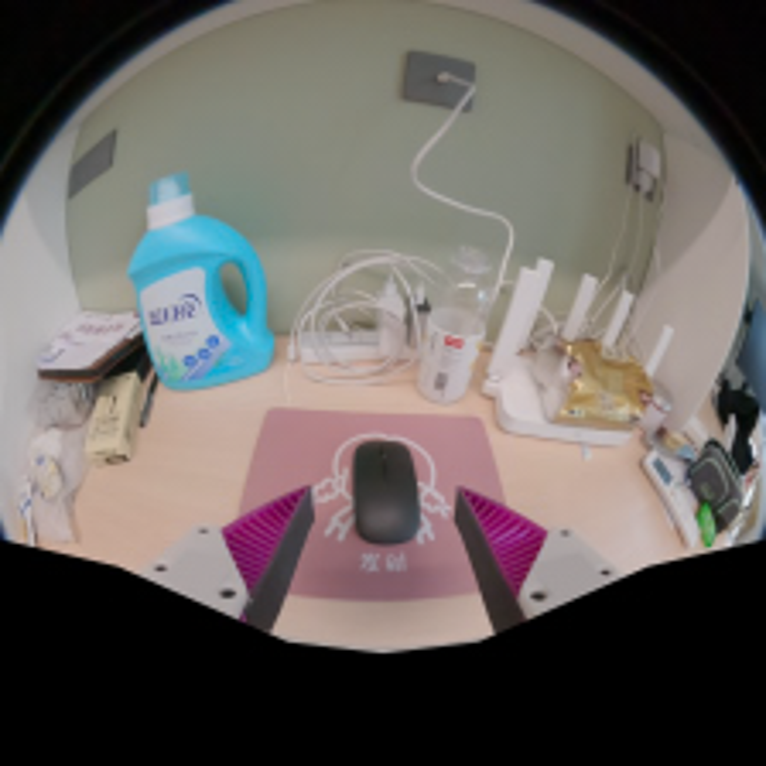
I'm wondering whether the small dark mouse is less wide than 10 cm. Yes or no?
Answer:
Yes
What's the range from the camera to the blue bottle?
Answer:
Approximately 30.6 cm
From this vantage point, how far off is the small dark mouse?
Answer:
Approximately 23.6 cm
